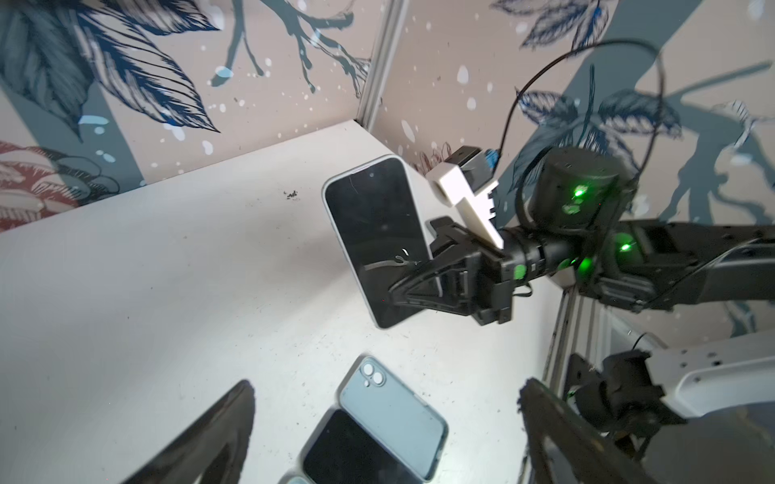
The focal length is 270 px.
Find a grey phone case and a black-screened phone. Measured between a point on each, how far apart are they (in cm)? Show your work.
Grey phone case: at (386, 407), depth ~ 37.4 cm
Black-screened phone: at (345, 457), depth ~ 32.1 cm
Difference across the image ~ 5.3 cm
Depth difference = 37.4 - 32.1 = 5.3 cm
Total distance = sqrt(difference across the image**2 + depth difference**2) = sqrt(5.3**2 + 5.3**2) = 7.5 cm
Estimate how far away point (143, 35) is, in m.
0.366
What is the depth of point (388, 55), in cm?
71.3
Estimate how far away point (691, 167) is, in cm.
46.9
